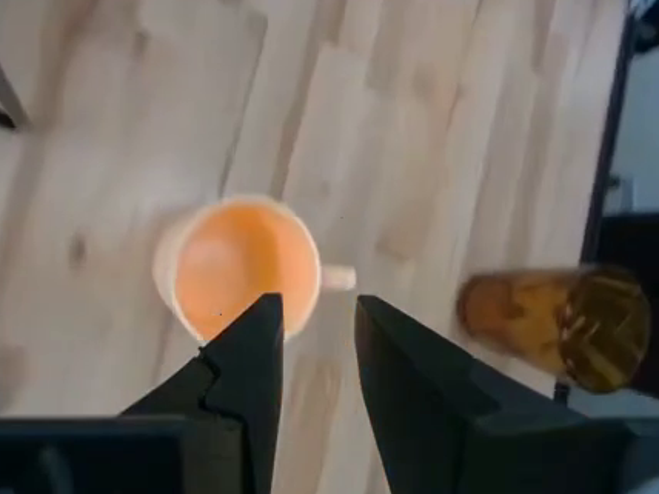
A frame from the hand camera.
**Question:** Which side of the handle at (x=337, y=274) needs a block so the cup at (x=237, y=253) can't slide sideways into it, right or left, from the camera's view?
A: left B: right
**Answer:** A

**Question:** Turning the picture a quarter turn clockwise, is the handle at (x=337, y=274) then below or above the cup at (x=237, y=253)?
A: above B: below
**Answer:** B

